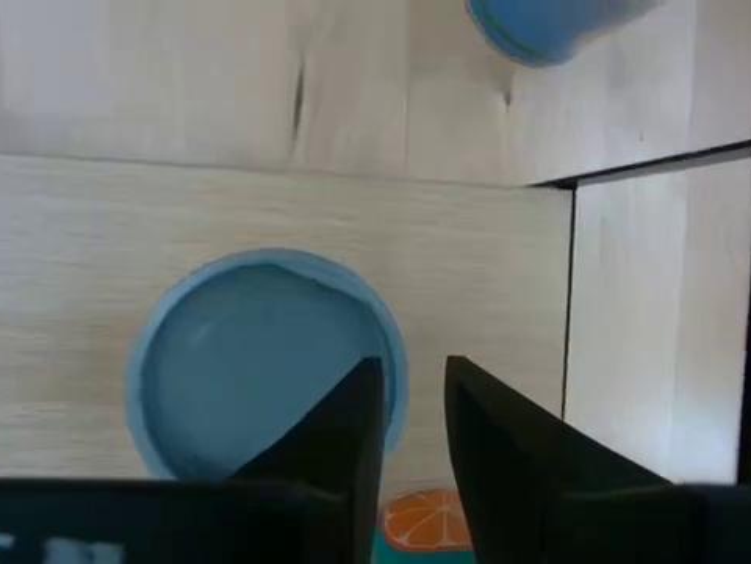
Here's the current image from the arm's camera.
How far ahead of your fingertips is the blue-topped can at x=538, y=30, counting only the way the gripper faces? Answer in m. Roughly 0.112 metres
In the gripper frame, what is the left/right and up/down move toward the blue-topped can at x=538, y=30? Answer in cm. Right: 5.4 centimetres, then up: 8.1 centimetres
